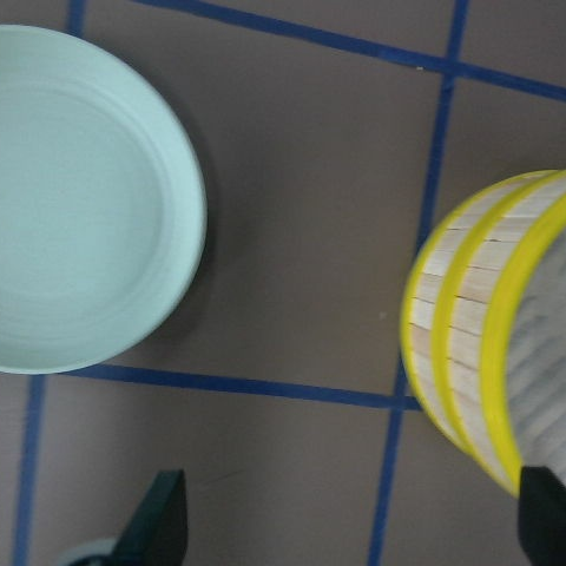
camera image wise should i go up or down to be aiming at the pale green plate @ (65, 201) Up
Lateral offset direction of the pale green plate relative to the TCP: left or right? Left
